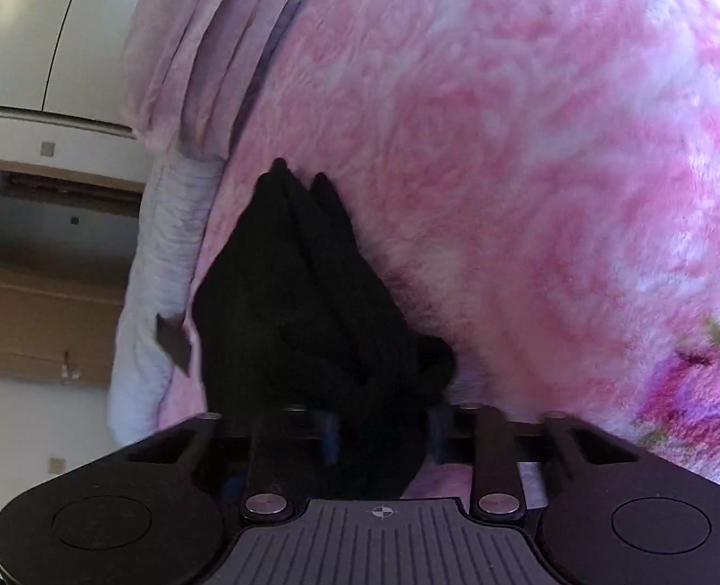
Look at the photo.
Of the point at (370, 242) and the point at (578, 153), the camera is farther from the point at (370, 242).
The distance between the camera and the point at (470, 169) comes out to 175 mm.
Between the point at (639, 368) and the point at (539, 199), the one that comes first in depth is the point at (639, 368).
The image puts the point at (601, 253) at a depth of 113 mm.
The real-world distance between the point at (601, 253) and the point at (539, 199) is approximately 36 mm.
